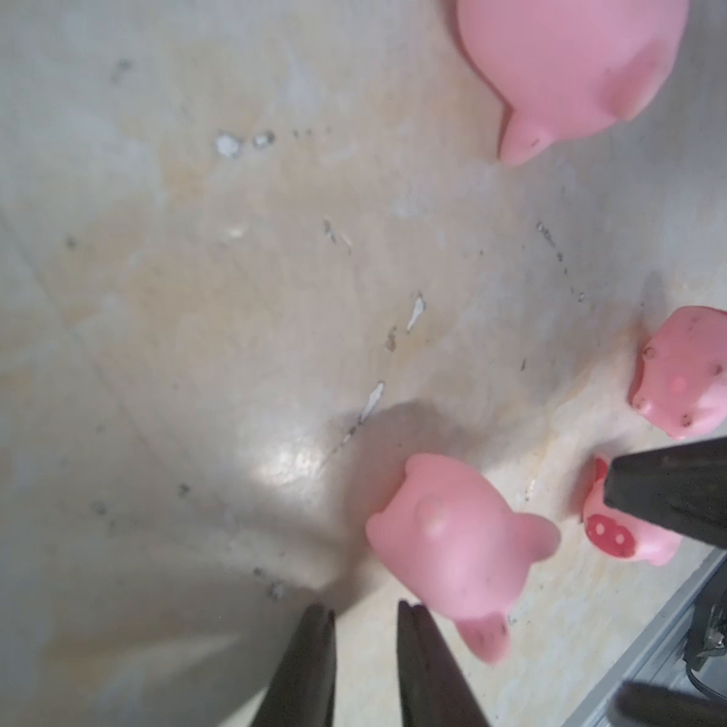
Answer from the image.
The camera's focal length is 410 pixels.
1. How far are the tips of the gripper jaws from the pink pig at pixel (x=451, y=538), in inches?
1.3
